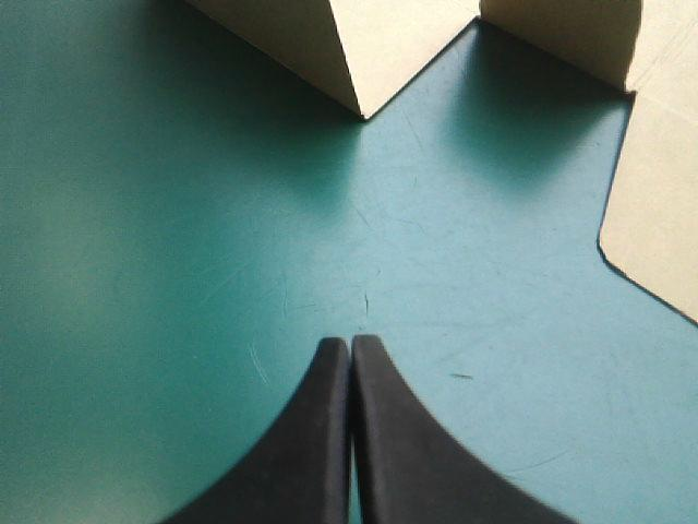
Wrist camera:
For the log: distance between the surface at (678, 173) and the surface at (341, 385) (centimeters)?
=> 24.9 centimeters
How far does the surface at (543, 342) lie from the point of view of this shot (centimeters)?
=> 23.0 centimeters
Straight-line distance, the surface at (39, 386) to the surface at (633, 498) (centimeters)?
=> 23.3 centimeters
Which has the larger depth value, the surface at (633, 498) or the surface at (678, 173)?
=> the surface at (678, 173)
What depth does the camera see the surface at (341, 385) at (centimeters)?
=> 9.4 centimeters
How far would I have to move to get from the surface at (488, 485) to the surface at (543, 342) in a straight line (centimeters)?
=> 17.9 centimeters
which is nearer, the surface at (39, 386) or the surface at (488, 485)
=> the surface at (488, 485)
